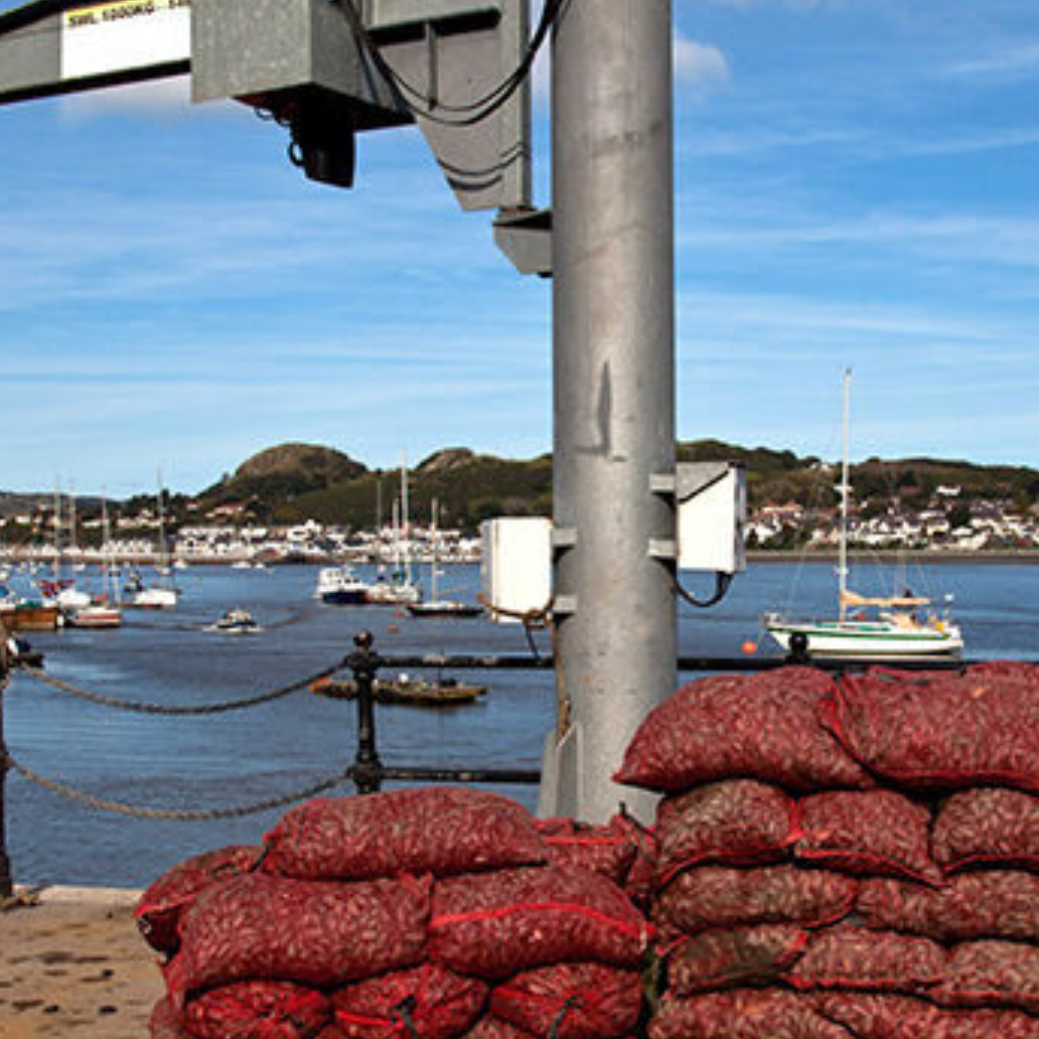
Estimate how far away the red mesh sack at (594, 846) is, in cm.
545.3
